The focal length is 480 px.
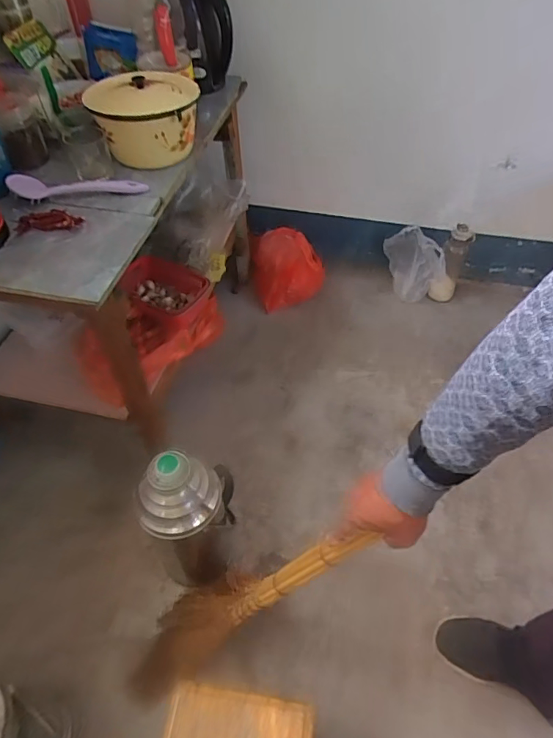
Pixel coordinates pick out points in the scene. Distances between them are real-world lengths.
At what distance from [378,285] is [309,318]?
0.827ft

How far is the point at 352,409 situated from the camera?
1.277 meters

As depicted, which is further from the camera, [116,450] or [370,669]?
[116,450]

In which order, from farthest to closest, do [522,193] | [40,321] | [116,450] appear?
[522,193]
[116,450]
[40,321]

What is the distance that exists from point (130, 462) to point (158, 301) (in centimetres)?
38.2

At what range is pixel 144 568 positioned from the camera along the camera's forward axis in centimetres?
101.3

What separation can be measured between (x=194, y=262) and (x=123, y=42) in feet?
1.495

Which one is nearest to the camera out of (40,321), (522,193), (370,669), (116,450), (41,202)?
(41,202)

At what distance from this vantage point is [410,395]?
1318mm

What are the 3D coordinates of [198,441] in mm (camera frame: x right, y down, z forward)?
(-183, 169, 1121)

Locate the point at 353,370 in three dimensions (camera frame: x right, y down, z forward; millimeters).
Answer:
(222, 3, 1376)

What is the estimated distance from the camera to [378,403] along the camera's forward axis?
1.301 m

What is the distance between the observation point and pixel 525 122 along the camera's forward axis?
114.7 centimetres

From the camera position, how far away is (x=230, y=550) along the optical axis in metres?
1.061

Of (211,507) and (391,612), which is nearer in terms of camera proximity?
(211,507)

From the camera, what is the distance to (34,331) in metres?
1.008

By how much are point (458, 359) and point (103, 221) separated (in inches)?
48.62

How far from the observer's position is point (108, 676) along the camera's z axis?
888mm

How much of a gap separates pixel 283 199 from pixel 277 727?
133.0cm

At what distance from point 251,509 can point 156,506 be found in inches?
15.43

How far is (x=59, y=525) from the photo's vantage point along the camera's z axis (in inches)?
44.20

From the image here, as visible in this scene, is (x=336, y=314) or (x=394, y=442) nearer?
(x=394, y=442)

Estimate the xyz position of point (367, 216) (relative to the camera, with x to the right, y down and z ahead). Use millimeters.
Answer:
(289, -487, 1525)
